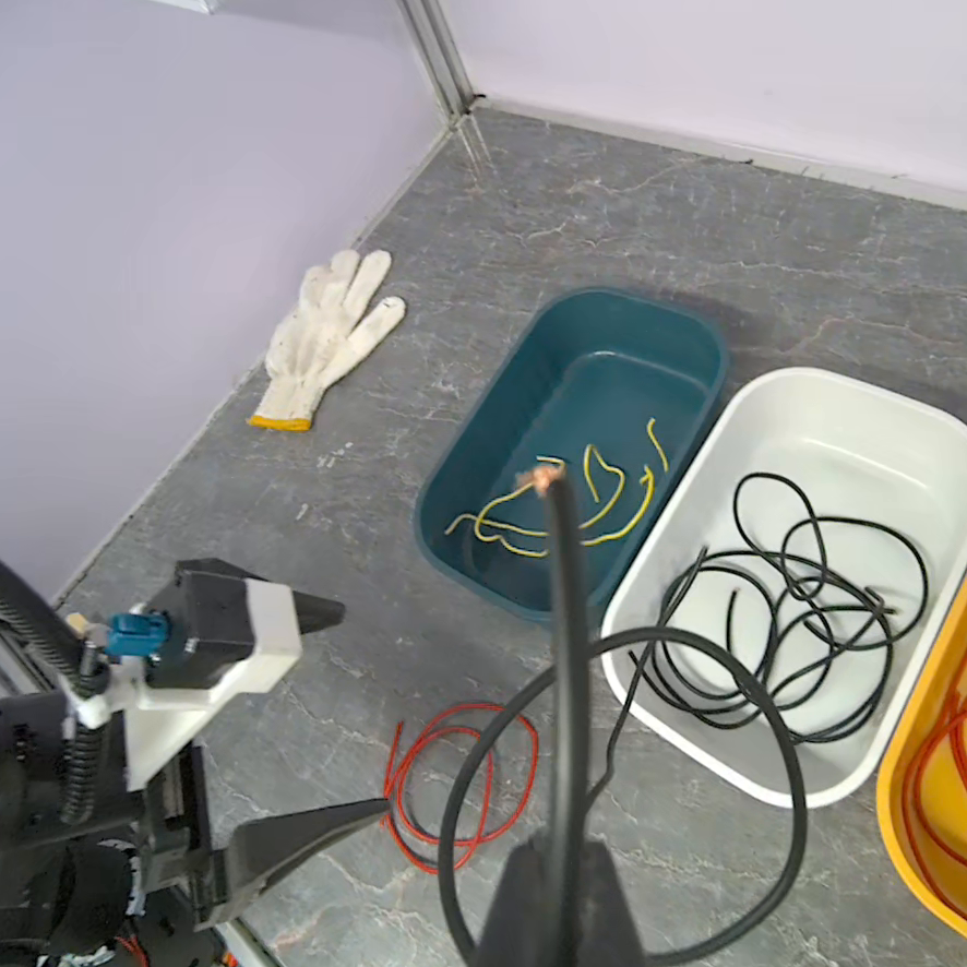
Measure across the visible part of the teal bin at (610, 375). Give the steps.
True size ≈ 24.7 cm
Edges: (484, 596), (657, 302)
Size in pixels = √((657 − 484)² + (596 − 302)²) = 341 px
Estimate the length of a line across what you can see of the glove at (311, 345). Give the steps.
True size ≈ 20.9 cm
Edges: (252, 416), (389, 254)
Size in pixels = √((389 − 252)² + (416 − 254)²) = 212 px
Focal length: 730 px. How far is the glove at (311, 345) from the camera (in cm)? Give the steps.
Depth = focal length × true size / size in pixels = 730 × 20.9 / 212 = 72.0 cm
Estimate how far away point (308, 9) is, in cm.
73.1
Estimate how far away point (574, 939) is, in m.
0.07
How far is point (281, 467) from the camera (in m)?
0.68
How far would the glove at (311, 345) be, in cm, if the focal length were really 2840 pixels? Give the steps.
Depth = focal length × true size / size in pixels = 2840 × 20.9 / 212 = 280.0 cm
